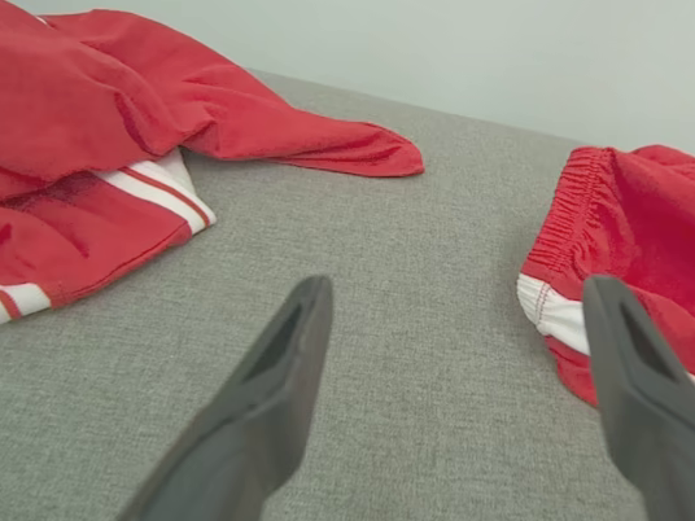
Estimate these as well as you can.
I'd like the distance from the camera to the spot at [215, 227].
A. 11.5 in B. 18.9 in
A
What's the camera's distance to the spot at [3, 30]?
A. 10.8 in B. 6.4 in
A
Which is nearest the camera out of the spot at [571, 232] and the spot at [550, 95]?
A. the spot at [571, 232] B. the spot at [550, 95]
A
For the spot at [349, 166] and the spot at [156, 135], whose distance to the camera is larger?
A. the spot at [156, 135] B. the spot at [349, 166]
B
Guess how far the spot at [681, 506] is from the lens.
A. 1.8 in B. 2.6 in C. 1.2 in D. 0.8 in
B
